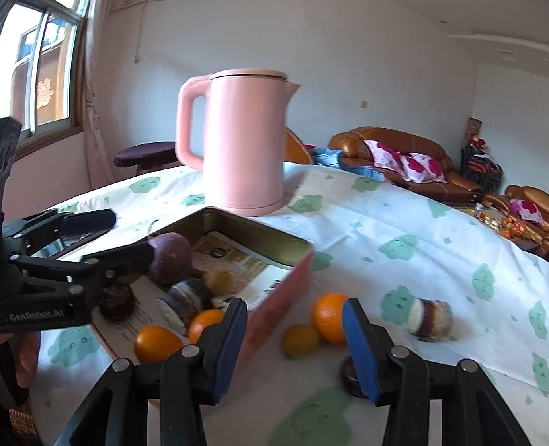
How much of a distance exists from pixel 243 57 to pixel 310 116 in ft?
3.200

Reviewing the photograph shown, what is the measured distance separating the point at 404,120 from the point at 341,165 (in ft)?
7.168

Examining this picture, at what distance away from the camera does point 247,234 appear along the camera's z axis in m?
0.289

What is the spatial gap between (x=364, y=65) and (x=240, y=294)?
3.061 m

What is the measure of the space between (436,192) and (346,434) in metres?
2.691

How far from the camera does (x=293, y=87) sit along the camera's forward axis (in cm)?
34.0

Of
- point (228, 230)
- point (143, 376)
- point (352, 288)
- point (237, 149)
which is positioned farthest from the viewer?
point (237, 149)

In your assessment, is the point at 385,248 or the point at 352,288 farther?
the point at 385,248

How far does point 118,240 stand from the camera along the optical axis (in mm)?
296

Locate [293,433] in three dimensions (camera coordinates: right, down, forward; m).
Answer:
(0.009, 0.133, 0.113)

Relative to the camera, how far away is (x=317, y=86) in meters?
2.340

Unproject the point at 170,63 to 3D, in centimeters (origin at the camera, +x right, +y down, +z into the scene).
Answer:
(-101.6, -153.7, 182.9)

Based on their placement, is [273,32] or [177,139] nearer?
[177,139]

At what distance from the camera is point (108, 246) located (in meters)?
0.283

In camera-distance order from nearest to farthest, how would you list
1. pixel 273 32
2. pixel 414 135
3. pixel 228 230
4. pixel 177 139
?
1. pixel 228 230
2. pixel 177 139
3. pixel 273 32
4. pixel 414 135

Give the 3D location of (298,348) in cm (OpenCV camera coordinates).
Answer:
(1.7, 9.3, 16.3)

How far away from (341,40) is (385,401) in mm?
3056

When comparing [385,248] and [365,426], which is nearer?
[365,426]

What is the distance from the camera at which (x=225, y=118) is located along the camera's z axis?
0.332 m

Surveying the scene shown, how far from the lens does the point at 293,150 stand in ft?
4.282

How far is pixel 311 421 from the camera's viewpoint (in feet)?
0.396

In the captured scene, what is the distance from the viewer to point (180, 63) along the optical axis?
1860 millimetres

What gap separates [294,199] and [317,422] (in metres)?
0.369
